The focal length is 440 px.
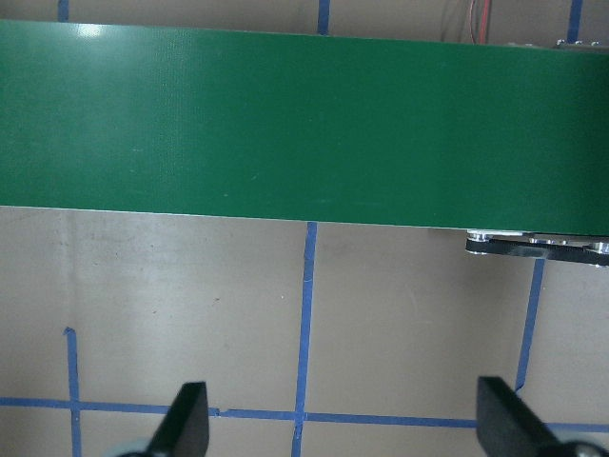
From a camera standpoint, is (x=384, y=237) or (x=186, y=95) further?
(x=384, y=237)

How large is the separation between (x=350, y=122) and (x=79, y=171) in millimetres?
226

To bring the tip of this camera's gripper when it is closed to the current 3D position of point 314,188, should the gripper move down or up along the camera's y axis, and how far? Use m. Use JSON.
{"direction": "up", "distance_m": 0.091}

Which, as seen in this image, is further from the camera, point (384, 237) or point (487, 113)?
point (384, 237)

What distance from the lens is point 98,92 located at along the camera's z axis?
35.5cm

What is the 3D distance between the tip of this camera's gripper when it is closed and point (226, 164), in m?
0.244

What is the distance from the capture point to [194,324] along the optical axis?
465 mm

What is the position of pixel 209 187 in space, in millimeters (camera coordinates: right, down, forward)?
(-80, -34, 366)

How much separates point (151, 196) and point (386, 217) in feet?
0.643

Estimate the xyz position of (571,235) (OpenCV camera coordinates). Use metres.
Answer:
(0.227, 0.006, 0.379)

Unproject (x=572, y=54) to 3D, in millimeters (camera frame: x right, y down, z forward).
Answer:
(212, -138, 350)

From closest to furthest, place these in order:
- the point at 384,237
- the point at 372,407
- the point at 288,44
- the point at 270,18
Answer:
the point at 288,44
the point at 270,18
the point at 384,237
the point at 372,407

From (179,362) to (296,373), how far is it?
4.95 inches

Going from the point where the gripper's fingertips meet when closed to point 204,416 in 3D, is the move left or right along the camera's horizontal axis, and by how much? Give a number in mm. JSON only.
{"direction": "left", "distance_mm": 44}

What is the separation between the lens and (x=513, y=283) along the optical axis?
0.461m

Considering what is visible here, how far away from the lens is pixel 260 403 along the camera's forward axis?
0.483m

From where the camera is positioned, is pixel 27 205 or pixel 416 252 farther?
pixel 416 252

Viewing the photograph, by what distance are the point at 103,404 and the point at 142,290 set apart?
139 mm

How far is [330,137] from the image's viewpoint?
361 mm

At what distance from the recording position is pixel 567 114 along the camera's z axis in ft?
1.181

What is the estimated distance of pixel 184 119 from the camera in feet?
1.175

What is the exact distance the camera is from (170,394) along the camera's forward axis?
480 mm

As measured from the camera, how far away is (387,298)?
462 mm

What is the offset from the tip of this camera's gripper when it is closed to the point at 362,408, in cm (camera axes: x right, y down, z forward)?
(4.9, 14.0, 32.5)

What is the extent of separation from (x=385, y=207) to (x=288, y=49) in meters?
0.148

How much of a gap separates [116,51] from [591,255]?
1.420ft

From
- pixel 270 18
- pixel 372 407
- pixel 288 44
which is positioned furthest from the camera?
pixel 372 407
